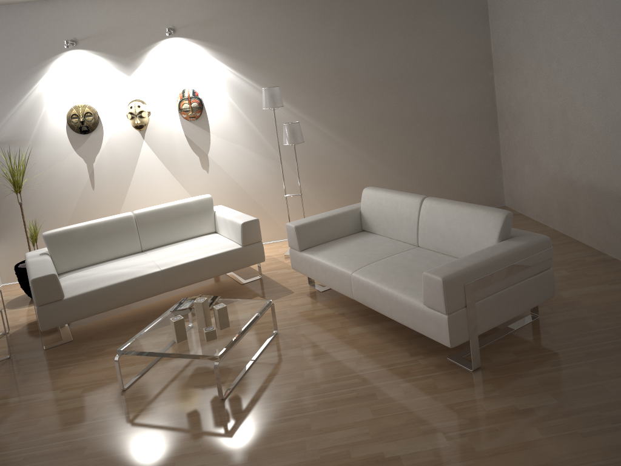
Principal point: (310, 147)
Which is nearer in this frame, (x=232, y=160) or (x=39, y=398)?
(x=39, y=398)

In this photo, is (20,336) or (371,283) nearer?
(371,283)

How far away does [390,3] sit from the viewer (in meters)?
5.60

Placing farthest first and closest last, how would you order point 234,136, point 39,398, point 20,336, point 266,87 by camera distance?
point 234,136 → point 266,87 → point 20,336 → point 39,398

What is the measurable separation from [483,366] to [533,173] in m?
2.79

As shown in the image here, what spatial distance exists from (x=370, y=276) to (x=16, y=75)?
413cm

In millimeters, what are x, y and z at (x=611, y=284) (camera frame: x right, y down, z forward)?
(2110, 954, 3721)

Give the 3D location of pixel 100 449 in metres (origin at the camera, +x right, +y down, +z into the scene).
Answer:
(-1.05, 1.51, 2.66)

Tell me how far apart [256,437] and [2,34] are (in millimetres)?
4607

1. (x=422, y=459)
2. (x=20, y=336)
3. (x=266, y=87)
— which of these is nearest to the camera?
(x=422, y=459)

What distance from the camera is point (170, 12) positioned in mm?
5390

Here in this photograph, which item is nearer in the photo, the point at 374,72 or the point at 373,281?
the point at 373,281

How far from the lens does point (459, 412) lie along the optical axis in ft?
8.47

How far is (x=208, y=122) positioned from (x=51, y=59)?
167 cm

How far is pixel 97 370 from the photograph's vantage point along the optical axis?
3468 millimetres

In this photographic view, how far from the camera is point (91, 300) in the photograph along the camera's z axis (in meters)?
3.88

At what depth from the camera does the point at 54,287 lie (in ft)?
12.3

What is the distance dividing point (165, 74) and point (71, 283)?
2.29m

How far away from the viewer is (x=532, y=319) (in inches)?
133

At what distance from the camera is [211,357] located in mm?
2948

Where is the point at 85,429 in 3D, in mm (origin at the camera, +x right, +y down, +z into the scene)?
(-1207, 1507, 2846)

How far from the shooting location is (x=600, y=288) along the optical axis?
12.1ft

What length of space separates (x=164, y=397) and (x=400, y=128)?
3.65 m
